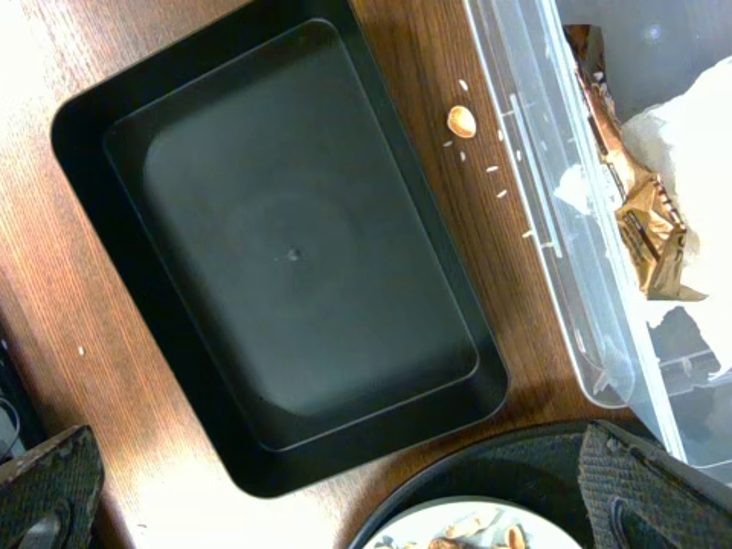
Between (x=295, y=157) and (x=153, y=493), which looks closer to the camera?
(x=295, y=157)

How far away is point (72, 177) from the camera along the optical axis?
278 mm

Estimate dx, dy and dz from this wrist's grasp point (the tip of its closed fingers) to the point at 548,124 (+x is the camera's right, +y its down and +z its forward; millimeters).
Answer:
(104, -116, 178)

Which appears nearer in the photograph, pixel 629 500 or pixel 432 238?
pixel 629 500

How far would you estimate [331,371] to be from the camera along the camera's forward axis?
33.9cm

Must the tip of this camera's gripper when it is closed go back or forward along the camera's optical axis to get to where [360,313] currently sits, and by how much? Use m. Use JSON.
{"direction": "forward", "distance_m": 0.236}

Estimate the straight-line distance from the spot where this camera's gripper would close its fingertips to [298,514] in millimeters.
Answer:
306

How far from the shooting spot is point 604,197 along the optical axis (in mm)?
217

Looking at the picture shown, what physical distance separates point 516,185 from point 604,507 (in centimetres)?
25.0

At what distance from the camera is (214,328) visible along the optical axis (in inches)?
13.12

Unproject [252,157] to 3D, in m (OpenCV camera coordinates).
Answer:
(-0.072, -0.074, 0.311)

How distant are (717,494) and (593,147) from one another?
0.574ft

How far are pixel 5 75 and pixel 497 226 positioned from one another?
0.330m

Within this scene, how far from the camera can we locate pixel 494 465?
0.346 m

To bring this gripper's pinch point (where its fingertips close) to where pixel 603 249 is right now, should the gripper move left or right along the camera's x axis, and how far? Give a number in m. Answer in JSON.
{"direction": "right", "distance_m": 0.119}

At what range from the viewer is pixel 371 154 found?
0.310 meters

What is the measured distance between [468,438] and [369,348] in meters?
0.094

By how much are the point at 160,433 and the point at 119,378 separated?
1.95 inches

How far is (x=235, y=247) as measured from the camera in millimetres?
322

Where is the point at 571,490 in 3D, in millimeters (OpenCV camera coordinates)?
(143, 151, 350)

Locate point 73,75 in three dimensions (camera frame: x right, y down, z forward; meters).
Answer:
(-0.185, -0.126, 0.304)

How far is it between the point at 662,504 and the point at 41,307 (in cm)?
37.5

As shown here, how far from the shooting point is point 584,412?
341 millimetres

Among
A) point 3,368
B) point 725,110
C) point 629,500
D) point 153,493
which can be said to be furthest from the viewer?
point 153,493

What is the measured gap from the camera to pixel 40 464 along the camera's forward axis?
0.245 feet

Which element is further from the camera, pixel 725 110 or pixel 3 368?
pixel 3 368

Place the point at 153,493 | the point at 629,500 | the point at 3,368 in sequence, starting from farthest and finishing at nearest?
the point at 153,493 > the point at 3,368 > the point at 629,500
